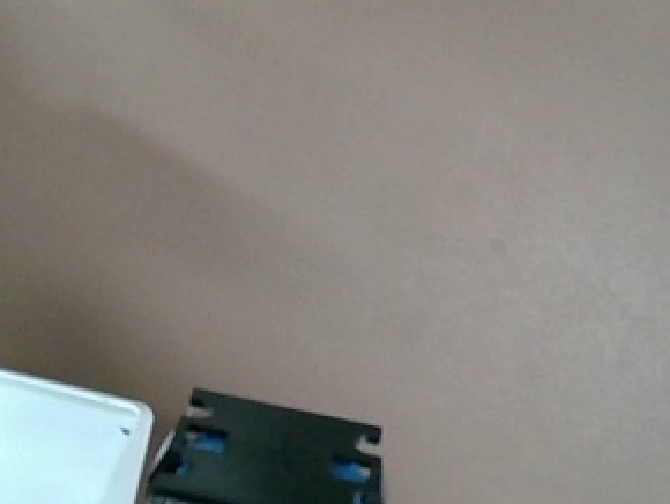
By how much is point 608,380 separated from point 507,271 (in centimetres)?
7.8

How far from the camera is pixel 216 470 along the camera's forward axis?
0.459ft

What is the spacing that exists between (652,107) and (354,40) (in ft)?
0.540

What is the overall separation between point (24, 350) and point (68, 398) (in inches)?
8.56

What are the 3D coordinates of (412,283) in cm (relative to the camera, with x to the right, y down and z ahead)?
(4.2, 1.7, 48.3)

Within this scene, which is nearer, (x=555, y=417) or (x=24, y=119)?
(x=555, y=417)

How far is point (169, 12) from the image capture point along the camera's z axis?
1.655 ft

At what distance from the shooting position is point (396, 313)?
0.483 meters

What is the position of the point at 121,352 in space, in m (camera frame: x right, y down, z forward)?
(-0.118, 0.056, 0.492)

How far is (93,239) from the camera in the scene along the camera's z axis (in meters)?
0.498

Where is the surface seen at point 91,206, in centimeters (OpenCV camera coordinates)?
(-13.7, -2.5, 50.0)

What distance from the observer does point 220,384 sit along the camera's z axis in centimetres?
48.7

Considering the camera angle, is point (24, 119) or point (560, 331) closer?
point (560, 331)

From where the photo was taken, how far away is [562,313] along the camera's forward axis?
1.562ft

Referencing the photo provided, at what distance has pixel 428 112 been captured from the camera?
1.605 ft

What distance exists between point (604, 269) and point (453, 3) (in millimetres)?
166

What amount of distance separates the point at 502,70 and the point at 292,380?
0.203 metres

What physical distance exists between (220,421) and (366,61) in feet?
1.207

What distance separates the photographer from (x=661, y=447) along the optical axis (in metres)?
0.467

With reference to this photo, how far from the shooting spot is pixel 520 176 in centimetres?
48.3
